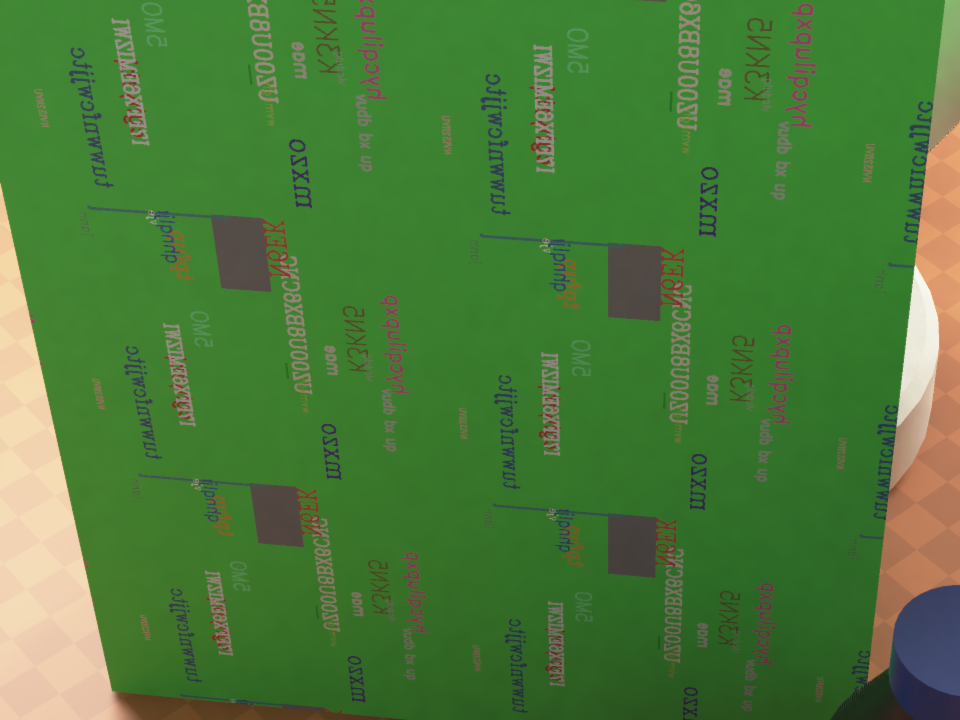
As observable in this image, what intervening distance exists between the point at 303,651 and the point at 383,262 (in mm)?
149

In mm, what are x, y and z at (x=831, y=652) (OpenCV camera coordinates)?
(90, 75, 667)

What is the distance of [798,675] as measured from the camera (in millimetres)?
675

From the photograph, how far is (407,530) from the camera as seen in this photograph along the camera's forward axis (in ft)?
2.15

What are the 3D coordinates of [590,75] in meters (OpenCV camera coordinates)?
(0.023, -0.060, 0.544)

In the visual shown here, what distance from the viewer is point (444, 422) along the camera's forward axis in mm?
626

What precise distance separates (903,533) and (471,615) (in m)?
0.15

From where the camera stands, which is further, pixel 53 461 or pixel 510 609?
pixel 53 461

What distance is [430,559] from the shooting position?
2.176ft

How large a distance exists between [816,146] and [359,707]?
24.0 centimetres

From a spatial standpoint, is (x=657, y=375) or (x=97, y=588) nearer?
(x=657, y=375)

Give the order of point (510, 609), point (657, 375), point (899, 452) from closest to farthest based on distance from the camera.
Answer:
1. point (657, 375)
2. point (510, 609)
3. point (899, 452)

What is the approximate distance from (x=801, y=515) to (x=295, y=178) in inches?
6.02

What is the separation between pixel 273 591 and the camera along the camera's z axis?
68.2 cm

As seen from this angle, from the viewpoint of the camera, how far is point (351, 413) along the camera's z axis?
0.63m

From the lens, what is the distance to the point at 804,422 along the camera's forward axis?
608 mm

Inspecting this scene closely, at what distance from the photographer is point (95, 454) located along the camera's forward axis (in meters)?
0.65

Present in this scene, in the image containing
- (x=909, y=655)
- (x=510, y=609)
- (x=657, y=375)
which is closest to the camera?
(x=909, y=655)

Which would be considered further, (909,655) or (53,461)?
(53,461)

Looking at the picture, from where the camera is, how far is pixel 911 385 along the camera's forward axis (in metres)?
0.75

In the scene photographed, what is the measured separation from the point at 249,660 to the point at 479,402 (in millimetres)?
128

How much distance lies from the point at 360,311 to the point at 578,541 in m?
0.09

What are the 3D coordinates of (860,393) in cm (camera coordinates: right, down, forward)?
(8.8, 0.8, 59.9)
